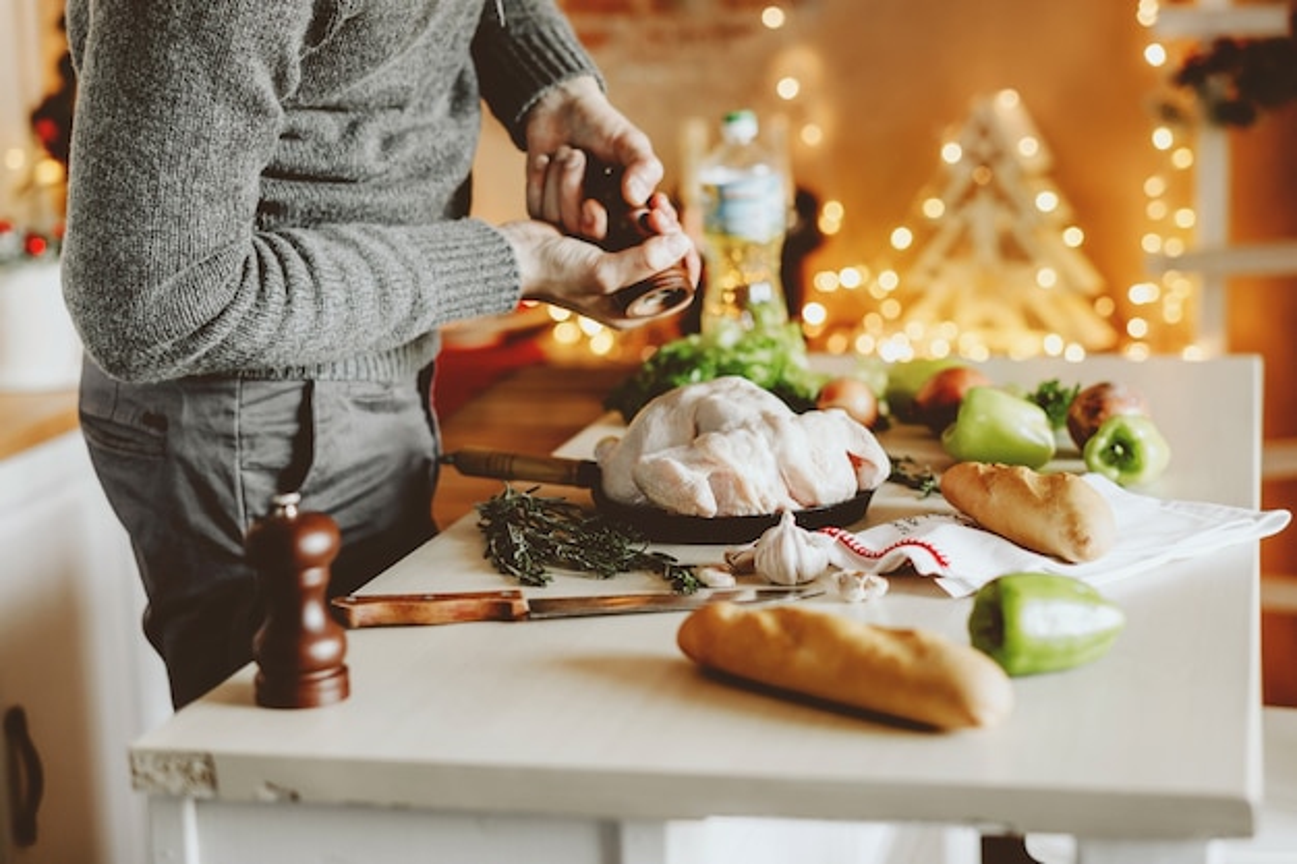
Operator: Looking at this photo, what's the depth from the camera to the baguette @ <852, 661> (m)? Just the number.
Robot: 1.810
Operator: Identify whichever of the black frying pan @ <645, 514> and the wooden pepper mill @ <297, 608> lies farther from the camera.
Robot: black frying pan
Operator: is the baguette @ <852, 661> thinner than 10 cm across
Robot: Yes.
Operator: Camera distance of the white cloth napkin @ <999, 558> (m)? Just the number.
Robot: 2.111
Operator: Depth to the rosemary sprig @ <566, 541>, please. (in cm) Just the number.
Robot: 219.9
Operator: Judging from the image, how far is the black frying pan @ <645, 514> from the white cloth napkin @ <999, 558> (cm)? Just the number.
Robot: 31.4
